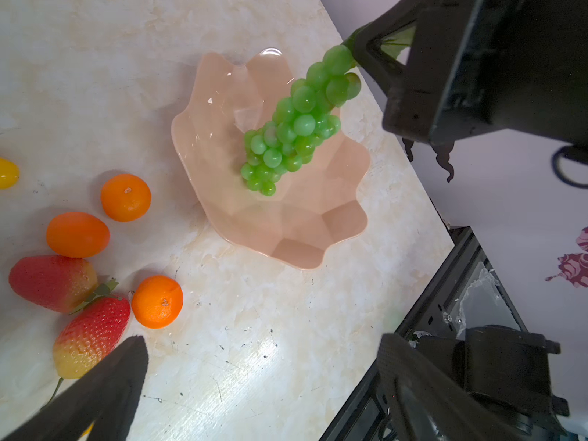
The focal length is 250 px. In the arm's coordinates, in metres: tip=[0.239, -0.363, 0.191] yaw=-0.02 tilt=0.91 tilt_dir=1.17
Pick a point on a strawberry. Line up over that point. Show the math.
Strawberry: at (91, 332)
Spot straight below the gripper: (181, 325)
Offset right in the picture ≈ -0.073 m
Offset up in the picture ≈ -0.001 m
Picture right, in the arm's axes = (cos(yaw), sin(yaw)) = (cos(-0.02), sin(-0.02)) = (1.000, -0.020)
Picture up, in the arm's axes = (-sin(yaw), cos(yaw)) = (0.020, 1.000)
Move = offset right × picture right + offset up × picture up = -0.073 × (1.000, -0.020) + (-0.001) × (0.020, 1.000) = (-0.073, 0.000) m
New position = tip + move = (0.239, -0.363) + (-0.073, 0.000) = (0.166, -0.363) m
Distance to move = √((-0.073)² + 0.000²) = 0.073 m
Already lined up (within 0.02 m)? 0.073 ≥ 0.02, so no
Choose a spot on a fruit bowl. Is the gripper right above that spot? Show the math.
Fruit bowl: at (289, 244)
Spot straight below the gripper: (181, 325)
Offset right in the picture ≈ 0.102 m
Offset up in the picture ≈ 0.078 m
Picture right, in the arm's axes = (cos(yaw), sin(yaw)) = (cos(-0.02), sin(-0.02)) = (1.000, -0.020)
Picture up, in the arm's axes = (-sin(yaw), cos(yaw)) = (0.020, 1.000)
Move = offset right × picture right + offset up × picture up = 0.102 × (1.000, -0.020) + 0.078 × (0.020, 1.000) = (0.104, 0.076) m
New position = tip + move = (0.239, -0.363) + (0.104, 0.076) = (0.343, -0.287) m
Distance to move = √(0.104² + 0.076²) = 0.129 m
Lined up (within 0.02 m)? 0.129 ≥ 0.02, so no
